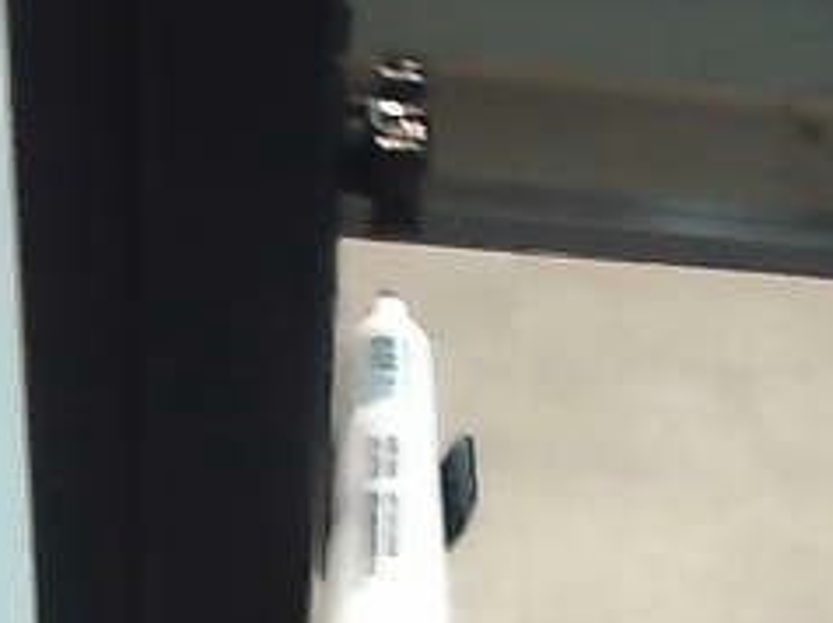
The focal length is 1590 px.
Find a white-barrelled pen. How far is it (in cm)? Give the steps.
Pixel: (386, 593)
Endpoints: (324, 564), (450, 575)
Apparent span = √((450 - 324)² + (575 - 564)²) = 126 px
True span ≈ 1.5 cm
Depth = focal length × true span / apparent span = 1590 × 1.5 / 126 = 18.9 cm
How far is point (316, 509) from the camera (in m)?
0.203
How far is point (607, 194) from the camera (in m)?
2.361
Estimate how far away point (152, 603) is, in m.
0.206
